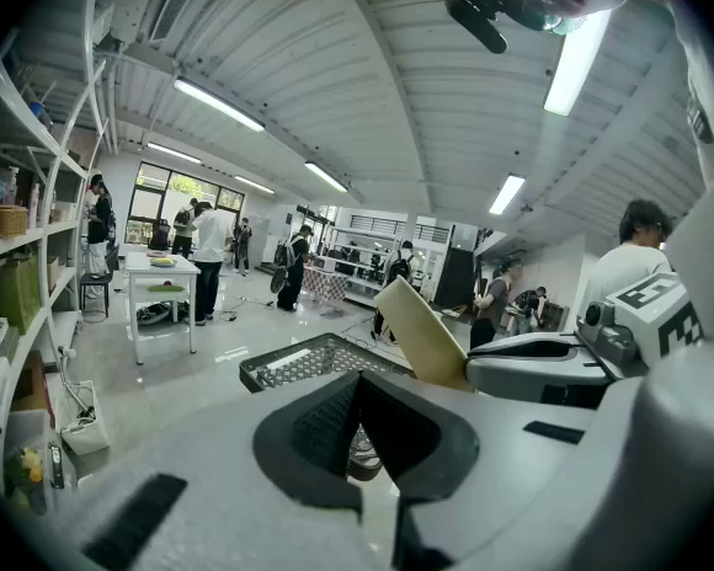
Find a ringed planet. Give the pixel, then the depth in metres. I'd need a view that shows the ringed planet, and this one doesn't.
